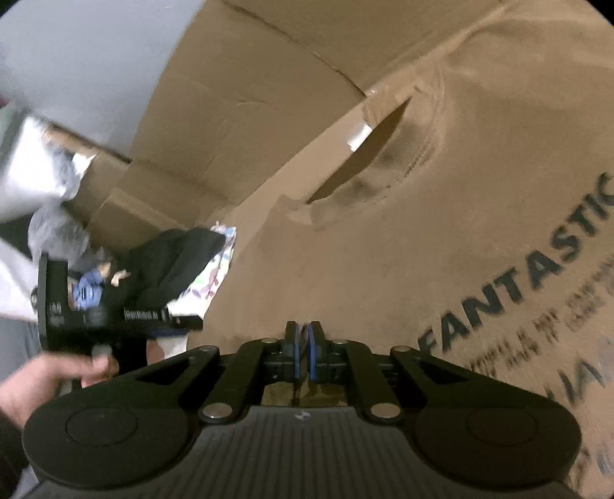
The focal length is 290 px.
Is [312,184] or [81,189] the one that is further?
[81,189]

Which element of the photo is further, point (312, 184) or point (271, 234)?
point (312, 184)

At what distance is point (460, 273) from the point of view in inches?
4.49

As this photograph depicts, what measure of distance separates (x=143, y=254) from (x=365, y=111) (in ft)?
1.598

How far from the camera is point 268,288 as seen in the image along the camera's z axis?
23.0 centimetres

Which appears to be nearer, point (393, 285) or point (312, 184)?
point (393, 285)

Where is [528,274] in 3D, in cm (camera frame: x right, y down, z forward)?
(8.9, 0.5, 8.7)

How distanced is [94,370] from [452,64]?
39.0cm

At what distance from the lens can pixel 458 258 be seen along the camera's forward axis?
11.7cm

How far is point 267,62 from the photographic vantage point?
10.39 inches

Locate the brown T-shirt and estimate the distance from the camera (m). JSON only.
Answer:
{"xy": [403, 245], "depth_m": 0.145}

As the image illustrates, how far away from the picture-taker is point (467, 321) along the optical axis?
10.4cm

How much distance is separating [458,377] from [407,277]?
0.075 metres

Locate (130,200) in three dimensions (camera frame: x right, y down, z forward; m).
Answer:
(-0.328, -0.114, 0.461)

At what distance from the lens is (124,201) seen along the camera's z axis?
1.497ft

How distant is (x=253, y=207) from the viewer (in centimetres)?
42.8

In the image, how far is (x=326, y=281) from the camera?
184 millimetres

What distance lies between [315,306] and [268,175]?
29.6cm
